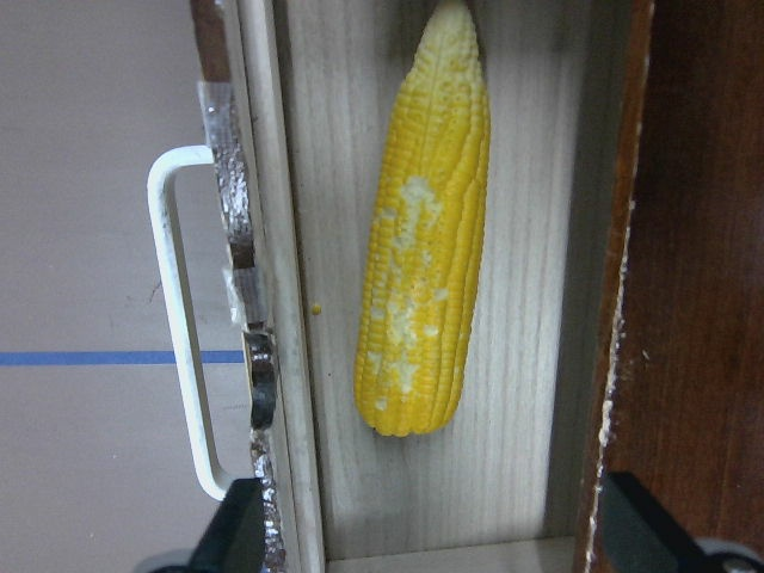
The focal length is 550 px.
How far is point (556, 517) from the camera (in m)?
0.32
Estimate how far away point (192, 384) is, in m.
0.25
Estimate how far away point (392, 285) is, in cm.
22.9
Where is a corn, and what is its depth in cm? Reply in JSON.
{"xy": [425, 244], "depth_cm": 22.2}
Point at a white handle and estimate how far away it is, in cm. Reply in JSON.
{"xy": [213, 478], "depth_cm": 26.0}
